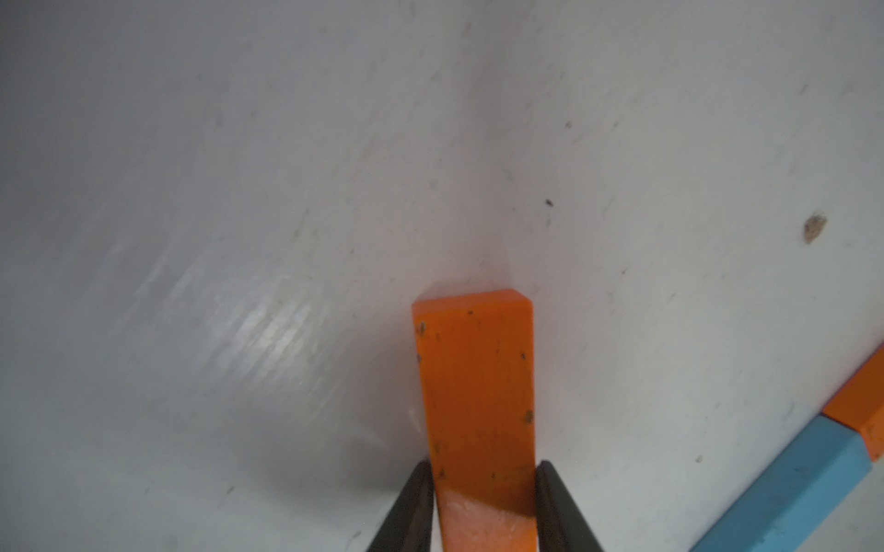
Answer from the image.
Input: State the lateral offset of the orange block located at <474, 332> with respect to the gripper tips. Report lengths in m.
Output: 0.002 m right
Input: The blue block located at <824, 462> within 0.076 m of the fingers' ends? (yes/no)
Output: no
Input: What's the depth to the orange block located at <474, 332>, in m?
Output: 0.070 m
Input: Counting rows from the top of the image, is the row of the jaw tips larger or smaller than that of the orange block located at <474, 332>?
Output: larger
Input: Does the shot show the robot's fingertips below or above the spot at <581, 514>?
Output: above
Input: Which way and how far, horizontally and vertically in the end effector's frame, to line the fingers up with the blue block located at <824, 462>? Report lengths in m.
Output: 0.151 m right, then 0.030 m down
